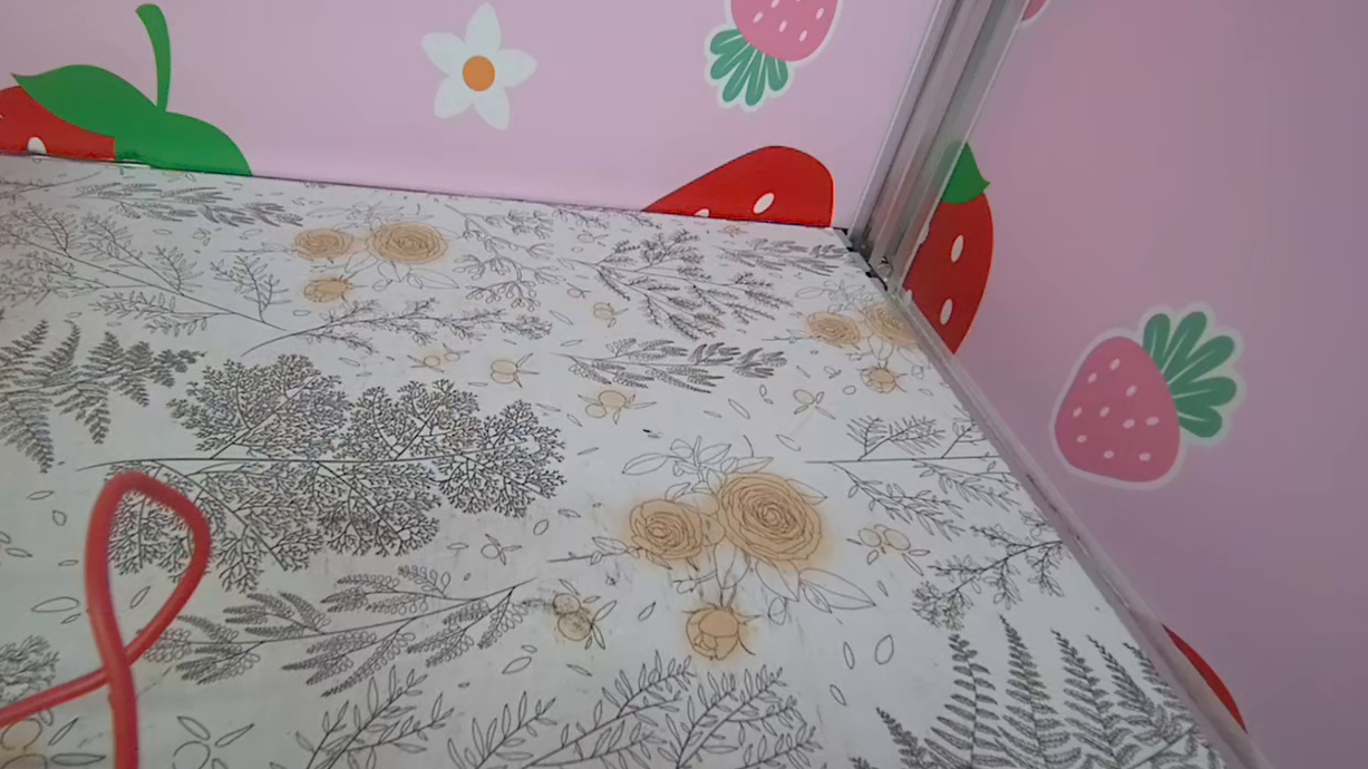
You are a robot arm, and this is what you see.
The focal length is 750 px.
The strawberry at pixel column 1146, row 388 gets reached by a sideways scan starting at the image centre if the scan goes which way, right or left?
Right
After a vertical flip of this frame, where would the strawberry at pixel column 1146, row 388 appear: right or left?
Right
